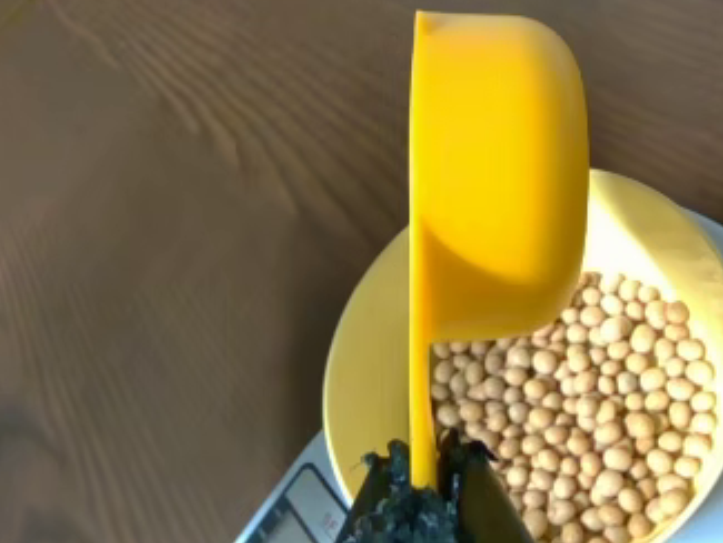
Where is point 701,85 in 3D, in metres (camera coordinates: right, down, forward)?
(0.144, -0.079, 0.295)

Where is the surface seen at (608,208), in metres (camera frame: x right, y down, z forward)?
(0.071, -0.018, 0.202)

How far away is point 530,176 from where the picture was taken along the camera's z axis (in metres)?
0.10

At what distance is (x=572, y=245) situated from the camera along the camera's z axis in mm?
106

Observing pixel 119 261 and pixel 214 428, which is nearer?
pixel 214 428

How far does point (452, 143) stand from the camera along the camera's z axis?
10.3 cm

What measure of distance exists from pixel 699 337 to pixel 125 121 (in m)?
0.46

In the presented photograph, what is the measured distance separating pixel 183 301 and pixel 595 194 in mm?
269

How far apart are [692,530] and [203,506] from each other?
22.0 cm

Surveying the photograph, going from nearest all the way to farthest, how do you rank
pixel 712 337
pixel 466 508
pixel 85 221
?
pixel 466 508
pixel 712 337
pixel 85 221

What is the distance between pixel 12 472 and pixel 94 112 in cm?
29.0

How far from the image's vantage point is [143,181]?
0.49m

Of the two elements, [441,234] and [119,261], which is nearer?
[441,234]

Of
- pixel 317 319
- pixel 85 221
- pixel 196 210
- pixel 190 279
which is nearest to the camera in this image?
pixel 317 319

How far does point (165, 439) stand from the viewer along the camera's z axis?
368 mm

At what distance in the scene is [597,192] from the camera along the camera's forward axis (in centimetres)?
20.1

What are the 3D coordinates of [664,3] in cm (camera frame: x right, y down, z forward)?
(14.2, -12.6, 32.7)

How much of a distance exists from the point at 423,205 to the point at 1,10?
83.8 centimetres

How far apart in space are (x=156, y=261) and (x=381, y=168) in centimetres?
15.6

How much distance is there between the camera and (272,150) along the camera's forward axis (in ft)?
1.42

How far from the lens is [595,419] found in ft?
0.68

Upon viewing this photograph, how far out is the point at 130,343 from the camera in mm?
419

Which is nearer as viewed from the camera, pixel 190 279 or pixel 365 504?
pixel 365 504
